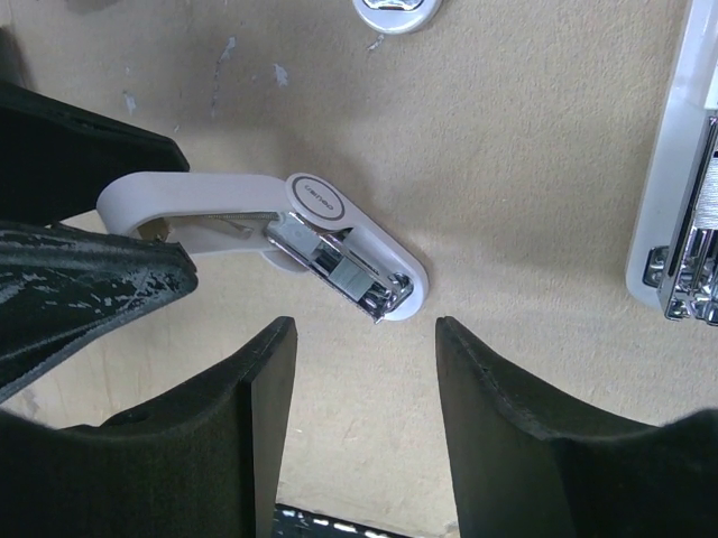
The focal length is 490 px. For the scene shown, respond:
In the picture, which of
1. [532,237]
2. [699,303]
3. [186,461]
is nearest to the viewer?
[186,461]

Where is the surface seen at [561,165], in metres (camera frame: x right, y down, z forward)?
(0.063, -0.032, 0.150)

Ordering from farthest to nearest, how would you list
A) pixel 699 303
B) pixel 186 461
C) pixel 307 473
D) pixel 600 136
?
pixel 307 473 > pixel 600 136 > pixel 699 303 > pixel 186 461

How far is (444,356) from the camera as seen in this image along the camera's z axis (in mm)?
128

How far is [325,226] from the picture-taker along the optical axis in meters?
0.157

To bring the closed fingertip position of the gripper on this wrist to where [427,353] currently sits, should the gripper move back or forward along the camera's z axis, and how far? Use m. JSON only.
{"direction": "forward", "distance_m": 0.050}

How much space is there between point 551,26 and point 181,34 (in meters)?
0.127

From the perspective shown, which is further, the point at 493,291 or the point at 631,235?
the point at 493,291

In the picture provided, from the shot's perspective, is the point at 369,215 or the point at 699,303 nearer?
the point at 699,303

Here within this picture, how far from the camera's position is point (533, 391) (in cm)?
8.7

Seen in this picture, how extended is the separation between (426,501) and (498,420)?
18.7cm

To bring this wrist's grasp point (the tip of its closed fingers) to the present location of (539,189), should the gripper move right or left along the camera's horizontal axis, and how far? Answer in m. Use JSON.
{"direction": "right", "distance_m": 0.056}

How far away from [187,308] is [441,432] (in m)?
0.134

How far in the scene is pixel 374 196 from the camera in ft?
0.583

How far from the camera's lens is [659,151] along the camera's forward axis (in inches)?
5.18

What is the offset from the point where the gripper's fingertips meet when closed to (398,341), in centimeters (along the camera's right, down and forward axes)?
(1.5, 1.2, 5.2)

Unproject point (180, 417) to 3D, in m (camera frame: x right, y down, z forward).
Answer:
(-0.027, 0.023, 0.074)

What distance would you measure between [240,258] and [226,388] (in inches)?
5.10

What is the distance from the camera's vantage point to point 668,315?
0.413 feet

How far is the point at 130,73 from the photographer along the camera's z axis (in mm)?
193

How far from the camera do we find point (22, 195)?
14.4cm

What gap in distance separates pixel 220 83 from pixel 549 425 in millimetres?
165

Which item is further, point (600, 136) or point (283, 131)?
point (283, 131)

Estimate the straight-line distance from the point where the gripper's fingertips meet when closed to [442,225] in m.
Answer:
0.049

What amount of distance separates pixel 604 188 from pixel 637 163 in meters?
0.012

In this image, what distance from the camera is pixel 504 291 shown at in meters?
0.175

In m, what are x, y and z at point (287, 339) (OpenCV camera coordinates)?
(-0.019, 0.019, 0.130)
